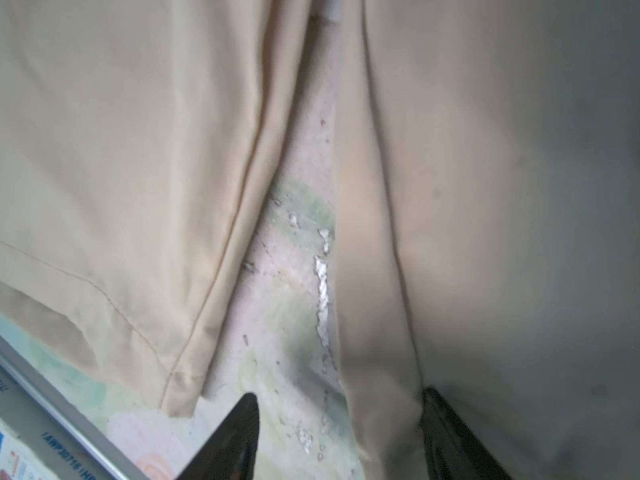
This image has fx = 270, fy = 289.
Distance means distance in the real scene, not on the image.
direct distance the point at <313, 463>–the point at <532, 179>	12.7 cm
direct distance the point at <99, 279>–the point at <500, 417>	17.3 cm
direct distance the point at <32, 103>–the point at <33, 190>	3.6 cm
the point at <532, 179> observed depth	7.4 cm
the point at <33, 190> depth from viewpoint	13.4 cm
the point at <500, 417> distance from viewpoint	8.4 cm
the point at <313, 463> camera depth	11.1 cm
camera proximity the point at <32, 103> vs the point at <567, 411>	the point at <567, 411>
